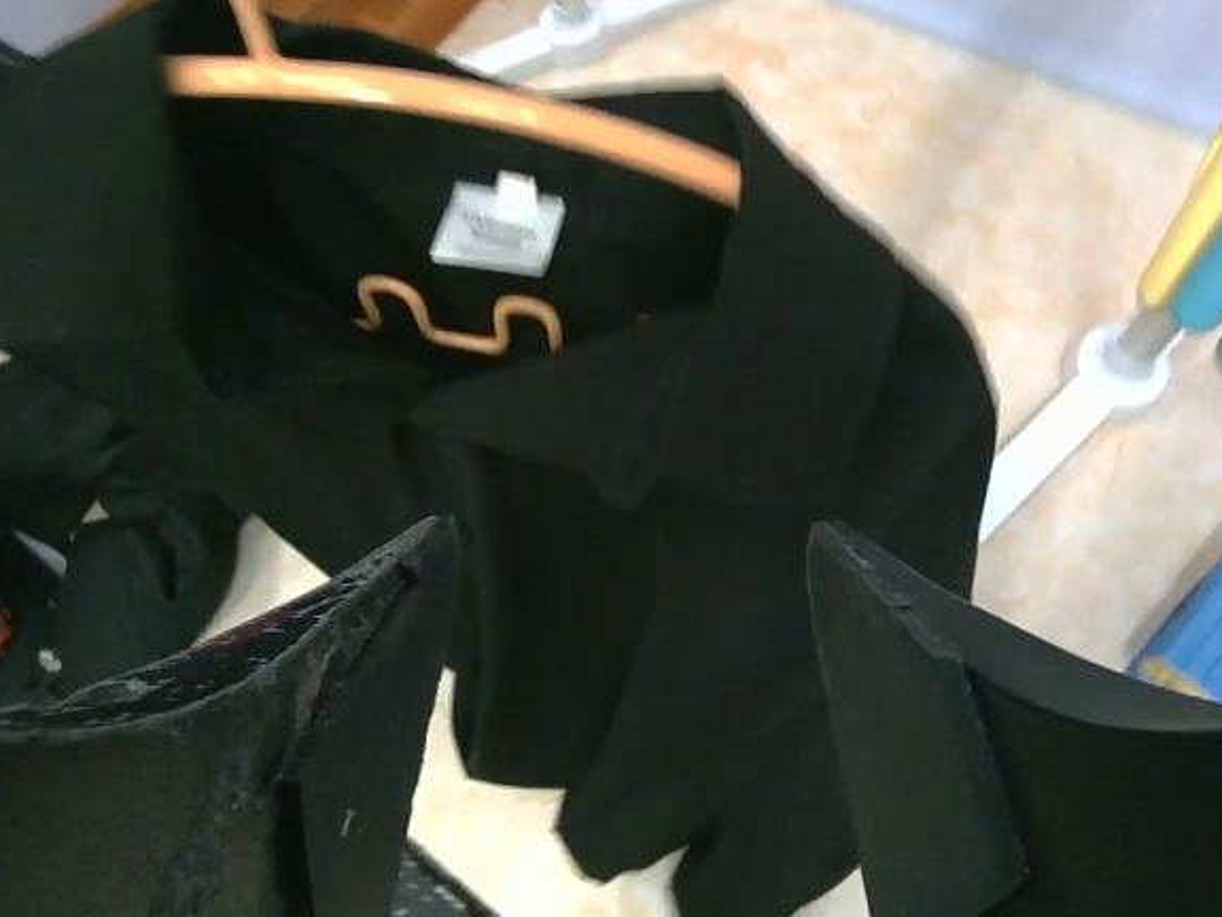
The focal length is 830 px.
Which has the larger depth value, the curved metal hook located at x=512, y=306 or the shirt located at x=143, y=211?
The curved metal hook
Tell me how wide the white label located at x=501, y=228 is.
3.2 cm
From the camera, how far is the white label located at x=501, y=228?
23.2 cm
